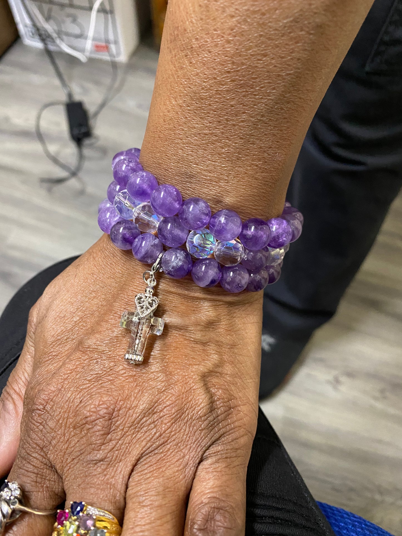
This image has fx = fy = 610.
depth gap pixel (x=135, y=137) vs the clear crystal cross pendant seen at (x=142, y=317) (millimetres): 337
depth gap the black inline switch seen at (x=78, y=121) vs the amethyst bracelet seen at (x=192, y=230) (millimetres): 323
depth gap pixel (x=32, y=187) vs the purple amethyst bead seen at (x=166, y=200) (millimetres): 306
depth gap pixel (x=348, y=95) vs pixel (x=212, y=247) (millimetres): 42
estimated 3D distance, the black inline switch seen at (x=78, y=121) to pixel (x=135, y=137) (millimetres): 52
